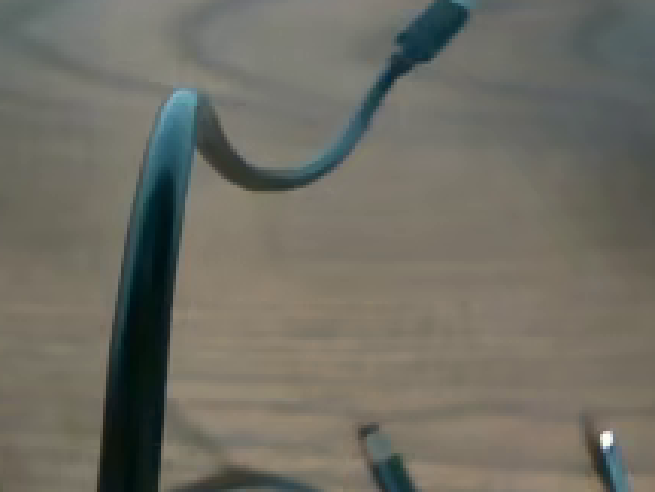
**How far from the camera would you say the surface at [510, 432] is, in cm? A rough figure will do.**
49

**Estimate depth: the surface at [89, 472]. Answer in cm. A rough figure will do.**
39

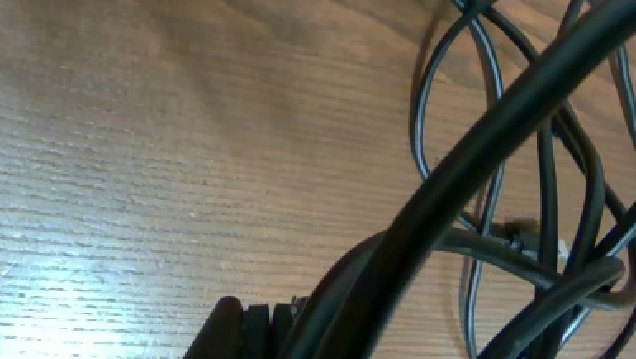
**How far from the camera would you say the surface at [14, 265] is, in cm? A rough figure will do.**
18

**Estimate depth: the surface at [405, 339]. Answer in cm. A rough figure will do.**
28

